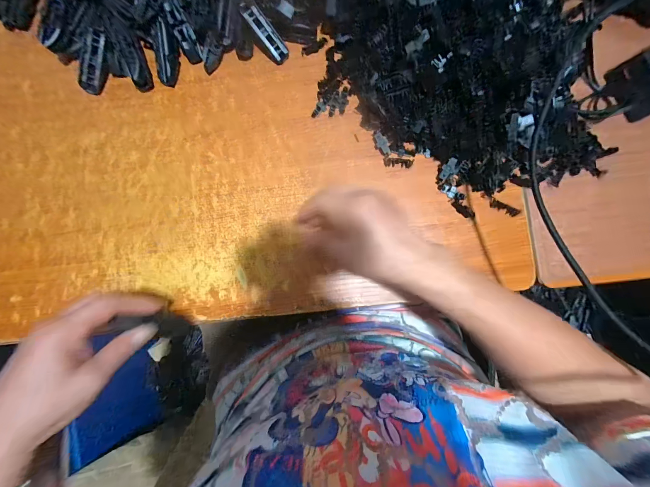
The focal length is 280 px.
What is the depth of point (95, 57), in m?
0.338
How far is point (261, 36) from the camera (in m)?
0.341
